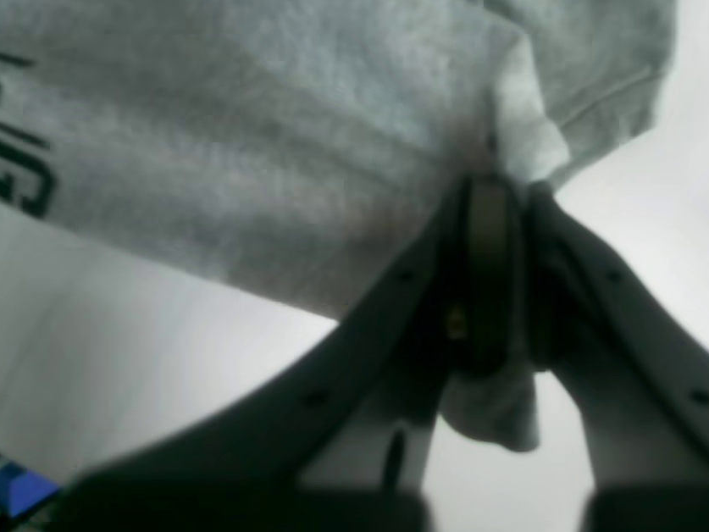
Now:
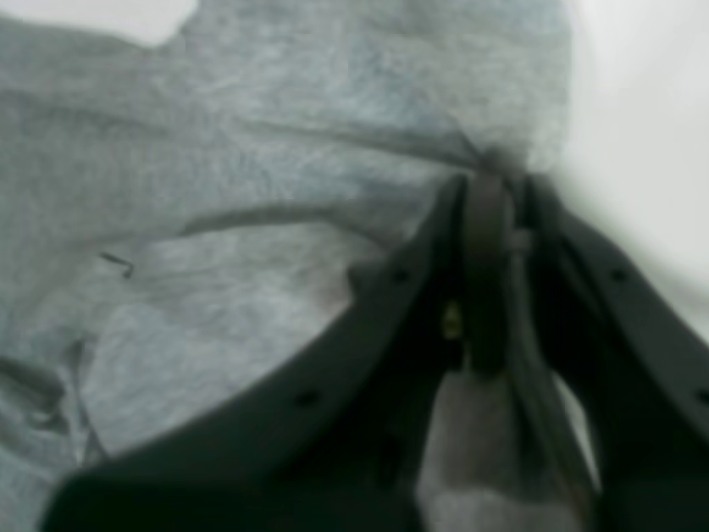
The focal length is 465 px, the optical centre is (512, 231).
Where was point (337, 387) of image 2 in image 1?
on the gripper
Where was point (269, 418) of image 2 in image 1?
on the gripper
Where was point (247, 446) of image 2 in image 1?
on the gripper
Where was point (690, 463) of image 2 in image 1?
on the gripper
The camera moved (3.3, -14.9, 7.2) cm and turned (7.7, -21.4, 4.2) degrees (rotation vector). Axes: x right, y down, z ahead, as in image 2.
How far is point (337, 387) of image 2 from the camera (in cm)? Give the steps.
In image 1: it moves with the camera, so can't triangulate
Depth ≈ 6.0 cm
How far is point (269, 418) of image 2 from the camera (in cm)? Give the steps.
In image 1: it moves with the camera, so can't triangulate
Depth ≈ 5.5 cm
